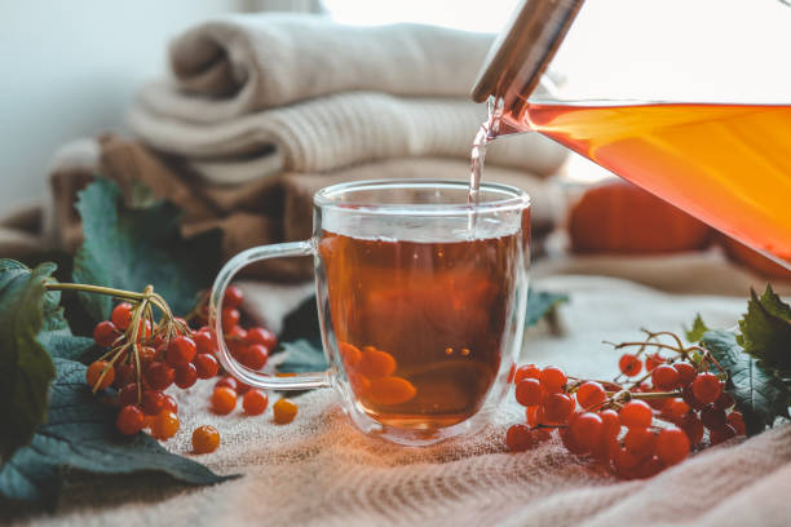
(1) checking depth order, the stack of folded sweater at (297,127) or the cluster of red berry at (630,410) nearer the camera?
Solution: The cluster of red berry
(2) What gripper opening do I need for the glass mug at (409,304)?
Solution: 0.116 m
(3) What's the end-to-end length of the orange pumpkin at (632,222)?
Solution: 0.100 m
(4) How long is the glass rim at (419,209), as best you can tell?
Solution: 0.086 m
(5) Which has the larger depth value, the orange pumpkin at (632,222) or the glass rim at (419,209)?
Solution: The orange pumpkin
(6) How far off is the orange pumpkin at (632,222) from the stack of folded sweater at (297,127)?
Solution: 0.284 m
(7) From the image, estimate how long the cluster of red berry at (630,410) really is.
Solution: 0.090 m
